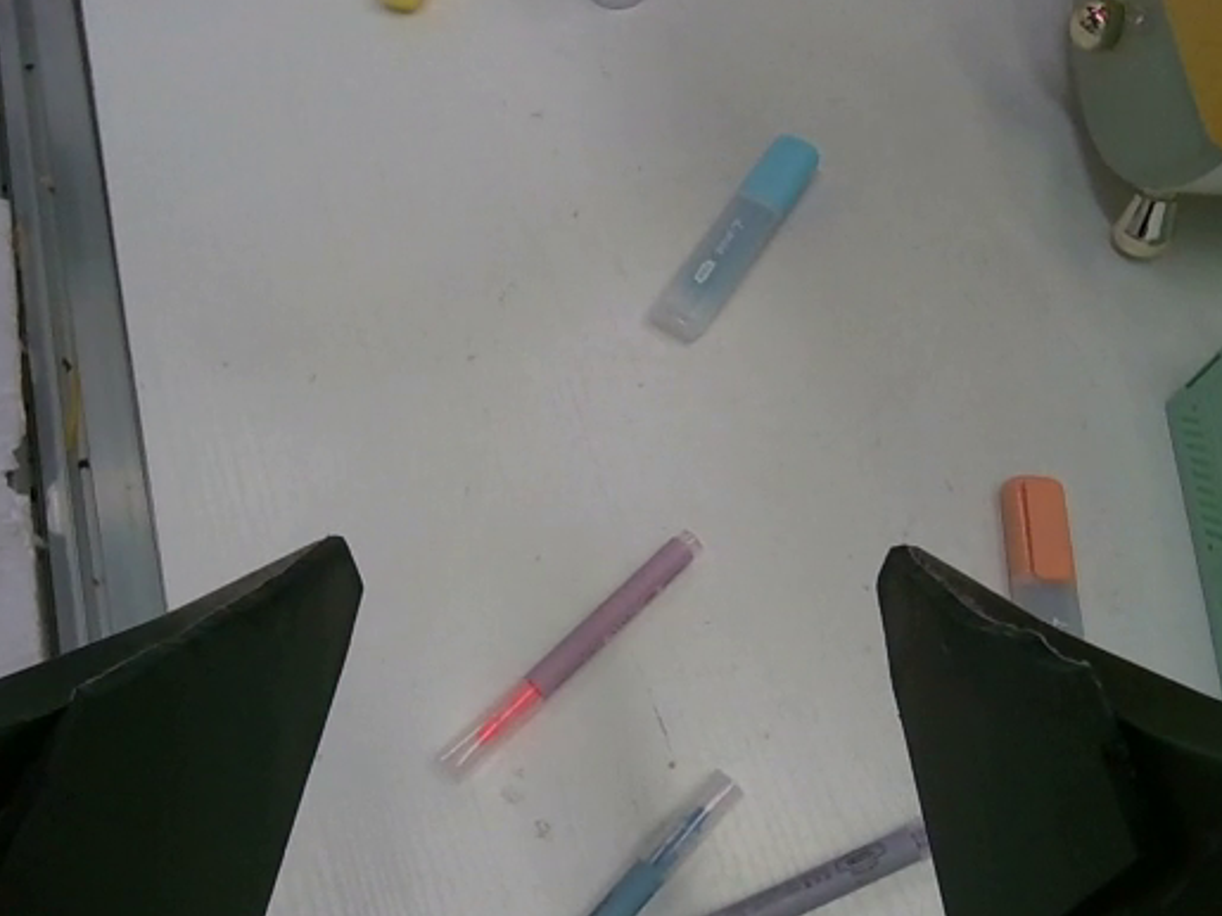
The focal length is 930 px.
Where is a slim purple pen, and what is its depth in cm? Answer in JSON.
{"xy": [603, 622], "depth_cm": 33.6}
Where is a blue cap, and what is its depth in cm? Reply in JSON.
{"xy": [784, 172], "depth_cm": 42.3}
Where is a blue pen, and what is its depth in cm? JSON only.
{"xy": [705, 283], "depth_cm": 40.0}
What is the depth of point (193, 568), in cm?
34.6
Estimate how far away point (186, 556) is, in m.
0.35
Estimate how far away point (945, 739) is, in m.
0.12
